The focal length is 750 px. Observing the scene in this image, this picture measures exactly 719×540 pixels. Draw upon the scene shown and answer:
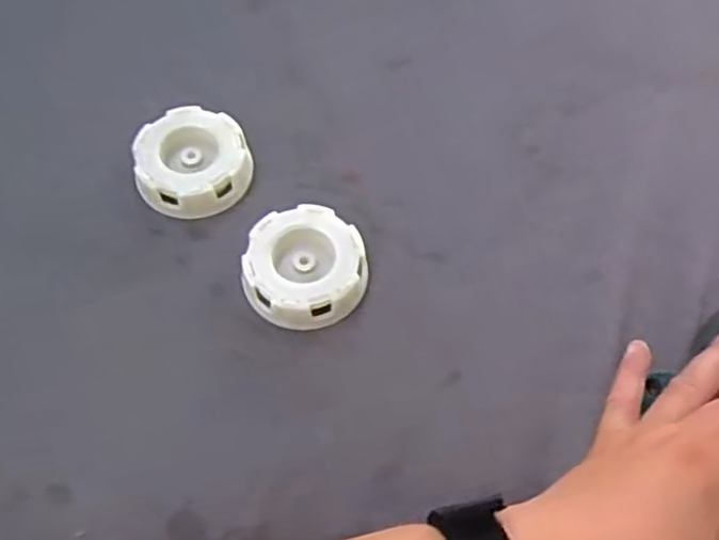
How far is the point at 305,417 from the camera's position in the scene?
14.68 inches

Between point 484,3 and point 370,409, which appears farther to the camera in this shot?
point 484,3

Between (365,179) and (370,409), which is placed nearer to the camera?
(370,409)

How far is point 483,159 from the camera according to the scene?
1.445 ft

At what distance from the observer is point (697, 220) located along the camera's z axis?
0.43m

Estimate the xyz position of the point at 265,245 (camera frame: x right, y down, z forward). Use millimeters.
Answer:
(-50, -13, 395)

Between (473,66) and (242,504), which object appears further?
(473,66)

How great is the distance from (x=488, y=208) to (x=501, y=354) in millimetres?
86

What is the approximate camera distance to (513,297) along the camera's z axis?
0.40 m

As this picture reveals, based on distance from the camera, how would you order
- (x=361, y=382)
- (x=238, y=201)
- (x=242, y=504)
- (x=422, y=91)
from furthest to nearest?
1. (x=422, y=91)
2. (x=238, y=201)
3. (x=361, y=382)
4. (x=242, y=504)

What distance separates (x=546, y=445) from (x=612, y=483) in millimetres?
82

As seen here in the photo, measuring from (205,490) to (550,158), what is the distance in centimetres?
26.6

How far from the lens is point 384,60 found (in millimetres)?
491

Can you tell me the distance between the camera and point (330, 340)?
0.39 m

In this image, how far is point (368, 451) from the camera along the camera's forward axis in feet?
1.18

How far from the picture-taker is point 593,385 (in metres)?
0.38

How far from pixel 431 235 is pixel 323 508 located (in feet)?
0.52

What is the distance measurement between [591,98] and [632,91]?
0.03 m

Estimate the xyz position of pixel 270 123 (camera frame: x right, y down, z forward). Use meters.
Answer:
(-0.055, -0.091, 0.464)

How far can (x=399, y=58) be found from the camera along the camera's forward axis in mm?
492

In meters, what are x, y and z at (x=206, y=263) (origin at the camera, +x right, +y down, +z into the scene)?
(-0.085, -0.004, 0.417)

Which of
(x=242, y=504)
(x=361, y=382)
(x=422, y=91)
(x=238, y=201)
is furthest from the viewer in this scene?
(x=422, y=91)

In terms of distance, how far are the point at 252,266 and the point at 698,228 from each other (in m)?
0.25
